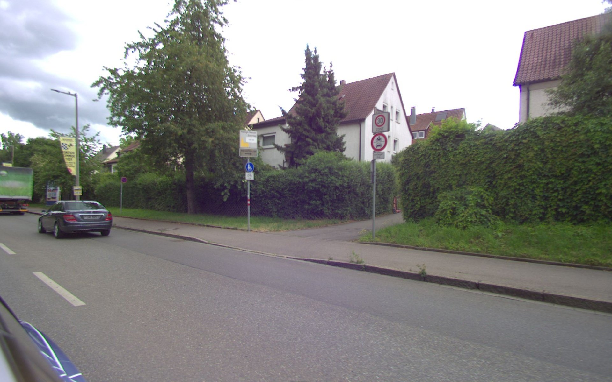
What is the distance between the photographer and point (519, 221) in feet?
29.6

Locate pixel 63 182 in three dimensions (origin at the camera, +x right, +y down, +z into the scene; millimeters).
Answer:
(-25535, -818, 34128)

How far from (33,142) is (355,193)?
5308 centimetres

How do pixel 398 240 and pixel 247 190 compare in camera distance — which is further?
pixel 247 190

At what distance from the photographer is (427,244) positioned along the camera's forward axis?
877 cm

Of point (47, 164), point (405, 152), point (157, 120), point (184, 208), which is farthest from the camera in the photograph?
point (47, 164)

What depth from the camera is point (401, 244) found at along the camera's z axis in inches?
357

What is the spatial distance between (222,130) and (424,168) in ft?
32.3

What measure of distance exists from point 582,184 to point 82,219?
15.1m

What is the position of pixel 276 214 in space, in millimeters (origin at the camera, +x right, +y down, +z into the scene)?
(-1335, 1305, 17258)

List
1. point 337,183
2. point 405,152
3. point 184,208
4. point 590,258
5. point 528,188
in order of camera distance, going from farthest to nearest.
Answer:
1. point 184,208
2. point 337,183
3. point 405,152
4. point 528,188
5. point 590,258

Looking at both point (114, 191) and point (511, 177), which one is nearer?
point (511, 177)

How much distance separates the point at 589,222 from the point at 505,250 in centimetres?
258

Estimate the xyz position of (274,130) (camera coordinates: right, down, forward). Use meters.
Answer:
(-2.28, -4.90, 27.14)

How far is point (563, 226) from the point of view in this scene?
8.22 m

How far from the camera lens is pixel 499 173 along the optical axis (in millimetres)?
9685

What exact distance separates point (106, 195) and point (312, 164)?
2731cm

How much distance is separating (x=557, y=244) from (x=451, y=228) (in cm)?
256

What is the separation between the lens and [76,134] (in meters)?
30.6

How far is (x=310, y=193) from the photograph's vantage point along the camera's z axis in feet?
54.0

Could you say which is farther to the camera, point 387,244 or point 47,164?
point 47,164

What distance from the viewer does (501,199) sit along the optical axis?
9496 millimetres

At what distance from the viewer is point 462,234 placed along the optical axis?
8855 millimetres
